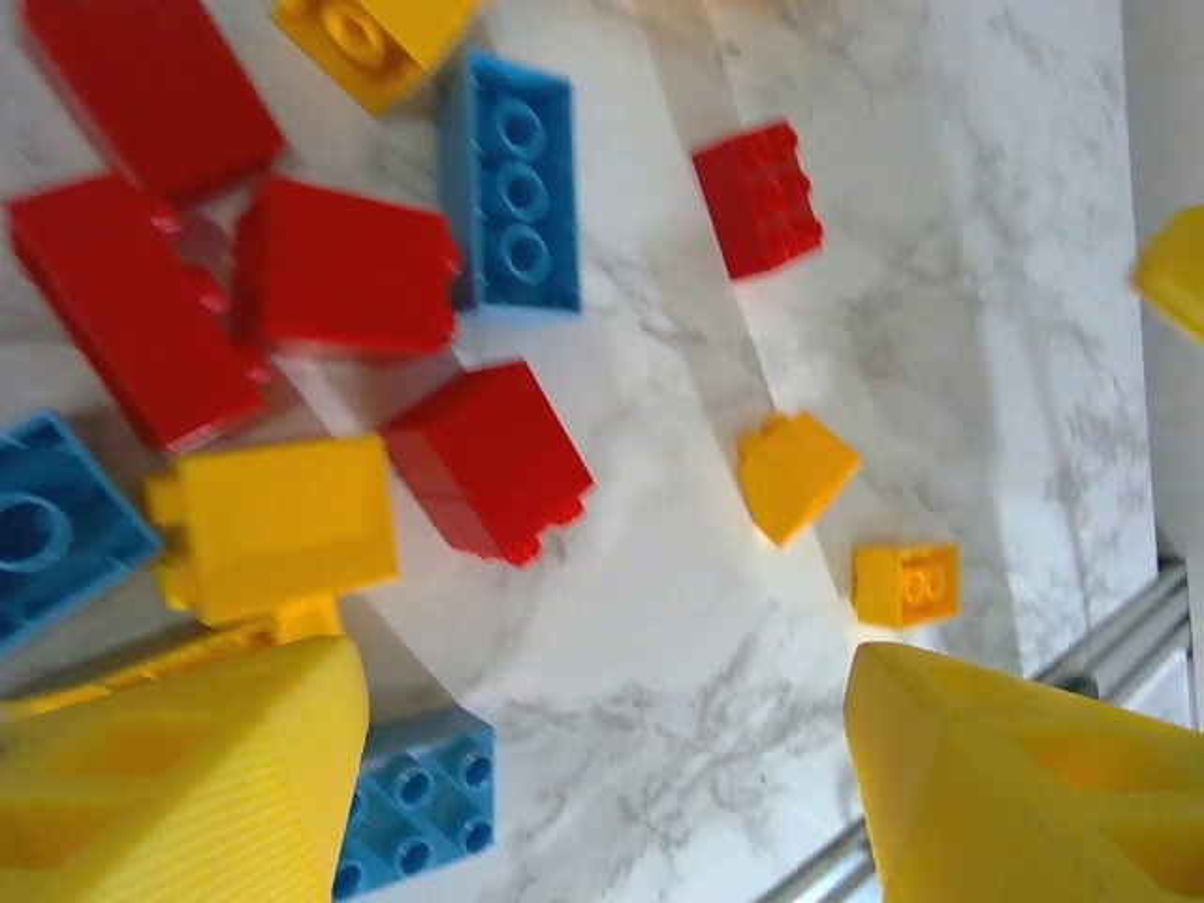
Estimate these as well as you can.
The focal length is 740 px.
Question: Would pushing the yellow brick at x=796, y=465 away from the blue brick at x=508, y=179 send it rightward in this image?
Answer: Yes

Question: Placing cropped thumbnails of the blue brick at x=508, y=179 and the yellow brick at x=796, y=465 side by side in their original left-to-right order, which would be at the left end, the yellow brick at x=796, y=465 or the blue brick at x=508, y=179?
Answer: The blue brick

